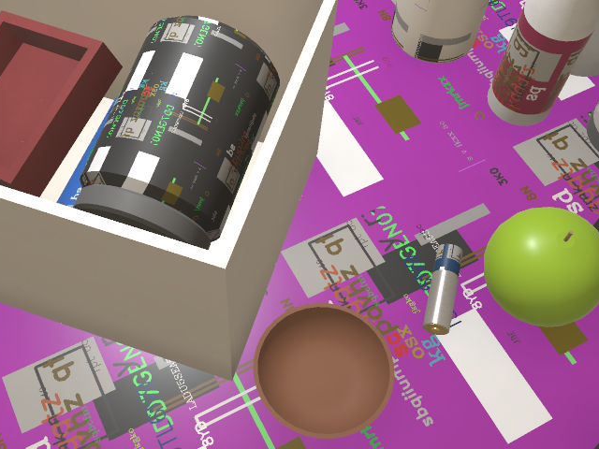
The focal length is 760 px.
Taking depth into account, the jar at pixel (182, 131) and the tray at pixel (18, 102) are 13.0 centimeters apart.
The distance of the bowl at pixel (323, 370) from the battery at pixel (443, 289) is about 10.2 centimeters.
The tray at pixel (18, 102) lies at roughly 46.7 centimeters from the camera.
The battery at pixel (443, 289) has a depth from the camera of 53.7 centimeters.
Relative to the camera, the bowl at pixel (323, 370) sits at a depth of 51.6 centimeters.
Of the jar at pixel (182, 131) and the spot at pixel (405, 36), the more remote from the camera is the spot at pixel (405, 36).
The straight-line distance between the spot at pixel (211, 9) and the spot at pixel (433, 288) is 24.5 centimeters.
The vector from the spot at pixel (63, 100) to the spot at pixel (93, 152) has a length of 3.7 centimeters.
